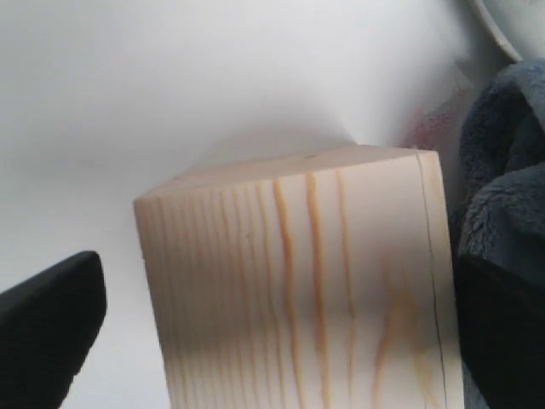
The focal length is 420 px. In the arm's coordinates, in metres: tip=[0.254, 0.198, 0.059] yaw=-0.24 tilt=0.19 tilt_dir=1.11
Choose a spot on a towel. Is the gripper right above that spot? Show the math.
Towel: pixel (498, 225)
Spot straight below the gripper: (277, 305)
Offset right in the image ≈ 0.082 m
Offset up in the image ≈ 0.016 m
Image right, in the arm's axes = (cos(yaw), sin(yaw)) = (cos(-0.24), sin(-0.24)) = (0.971, -0.238)
Image up, in the arm's axes = (-sin(yaw), cos(yaw)) = (0.238, 0.971)
Move = offset right · image right + offset up · image up = 0.082 · (0.971, -0.238) + 0.016 · (0.238, 0.971) = (0.083, -0.004) m
Goal = tip + move = (0.254, 0.198) + (0.083, -0.004) = (0.337, 0.194) m
Length of the move = √(0.083² + (-0.004)²) = 0.083 m
Lined up (within 0.02 m)? 0.083 ≥ 0.02, so no
